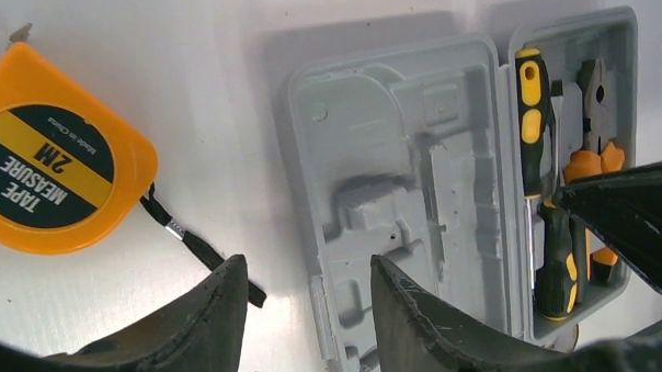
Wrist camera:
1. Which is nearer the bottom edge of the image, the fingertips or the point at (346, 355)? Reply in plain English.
The point at (346, 355) is closer to the bottom edge than the fingertips.
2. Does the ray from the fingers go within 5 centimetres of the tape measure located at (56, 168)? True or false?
False
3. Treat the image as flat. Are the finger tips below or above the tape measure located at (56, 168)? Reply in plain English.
In the image, the finger tips are below the tape measure located at (56, 168).
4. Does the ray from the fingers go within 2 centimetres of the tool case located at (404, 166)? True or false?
False
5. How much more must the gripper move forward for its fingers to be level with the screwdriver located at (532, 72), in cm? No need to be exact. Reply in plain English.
Projected onto the approach axis, the distance from the fingertips to the screwdriver located at (532, 72) comes to 12 centimetres.
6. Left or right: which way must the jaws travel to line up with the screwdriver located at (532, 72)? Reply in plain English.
To reach the screwdriver located at (532, 72), the hand has to go right.
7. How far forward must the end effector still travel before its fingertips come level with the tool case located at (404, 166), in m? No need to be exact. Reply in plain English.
The remaining forward travel before the fingers are even with the tool case located at (404, 166) is 0.08 metres.
